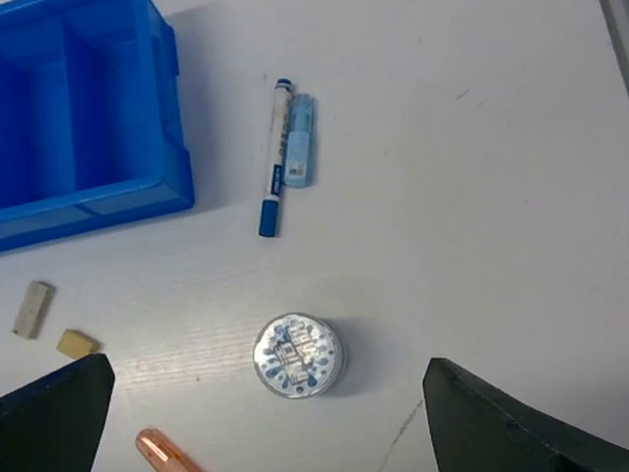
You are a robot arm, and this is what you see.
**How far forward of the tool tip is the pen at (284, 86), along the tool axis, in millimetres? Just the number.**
380

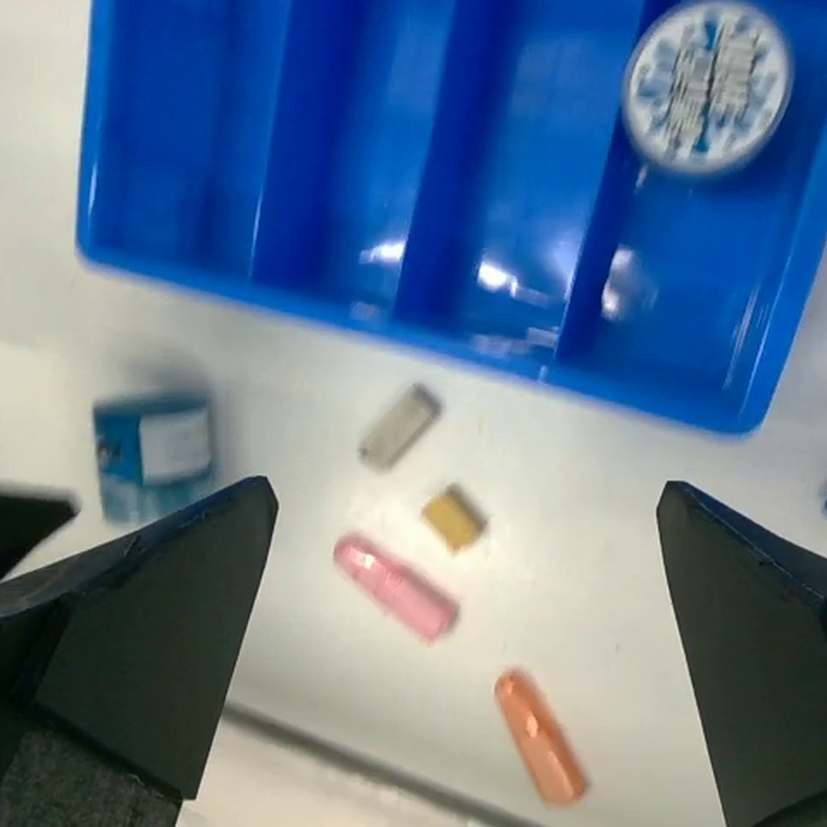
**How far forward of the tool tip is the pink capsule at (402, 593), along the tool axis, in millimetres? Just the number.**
98

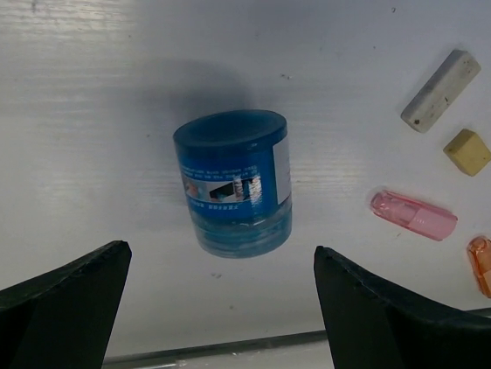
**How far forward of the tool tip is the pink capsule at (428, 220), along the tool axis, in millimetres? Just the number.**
96

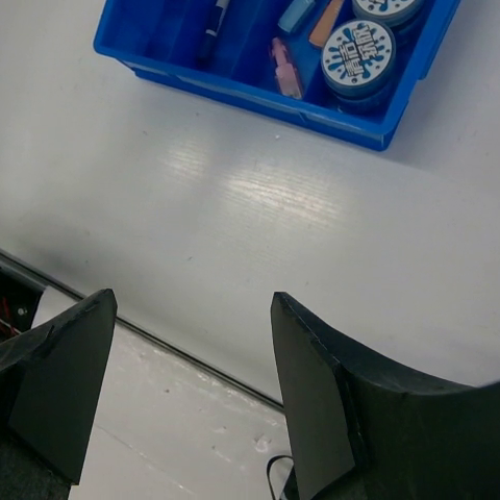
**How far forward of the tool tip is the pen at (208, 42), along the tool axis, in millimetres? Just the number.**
418

